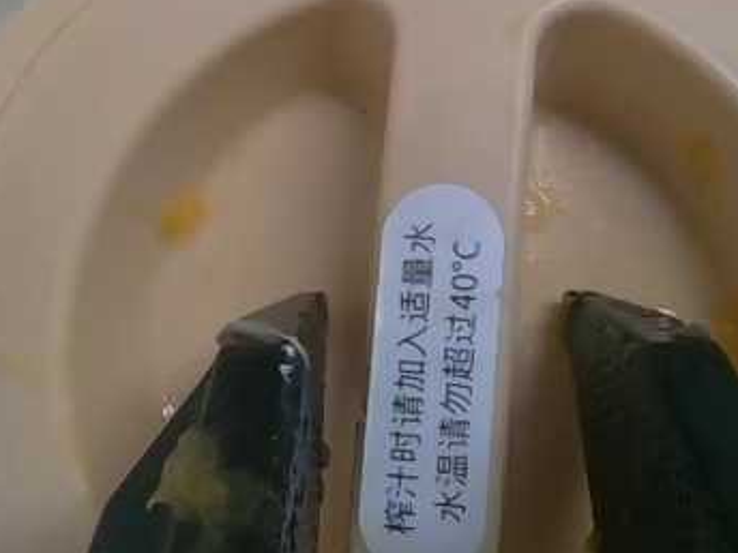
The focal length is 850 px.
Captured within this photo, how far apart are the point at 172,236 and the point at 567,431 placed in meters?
0.059

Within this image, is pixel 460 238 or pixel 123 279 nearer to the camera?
pixel 460 238

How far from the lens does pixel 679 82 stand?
9.7cm

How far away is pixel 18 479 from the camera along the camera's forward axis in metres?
0.096

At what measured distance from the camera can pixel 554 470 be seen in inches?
4.16

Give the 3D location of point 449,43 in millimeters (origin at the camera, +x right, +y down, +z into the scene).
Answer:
(9, -26, 94)

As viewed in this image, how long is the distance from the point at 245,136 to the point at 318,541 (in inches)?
2.20

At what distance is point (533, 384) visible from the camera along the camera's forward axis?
0.339 feet

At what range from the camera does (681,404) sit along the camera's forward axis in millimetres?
82

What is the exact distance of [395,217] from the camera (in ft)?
0.289

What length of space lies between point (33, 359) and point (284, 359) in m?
0.031

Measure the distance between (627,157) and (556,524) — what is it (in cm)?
4.7

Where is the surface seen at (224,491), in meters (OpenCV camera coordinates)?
(-0.013, 0.020, 0.077)

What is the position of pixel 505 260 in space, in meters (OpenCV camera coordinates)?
(0.014, -0.002, 0.086)

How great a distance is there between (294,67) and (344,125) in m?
0.011

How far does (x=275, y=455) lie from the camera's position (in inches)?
3.26

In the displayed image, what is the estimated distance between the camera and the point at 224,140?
11.7 centimetres

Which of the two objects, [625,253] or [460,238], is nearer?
[460,238]

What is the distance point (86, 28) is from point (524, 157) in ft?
0.179

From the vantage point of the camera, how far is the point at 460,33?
0.094 metres

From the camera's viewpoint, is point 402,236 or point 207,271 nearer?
point 402,236
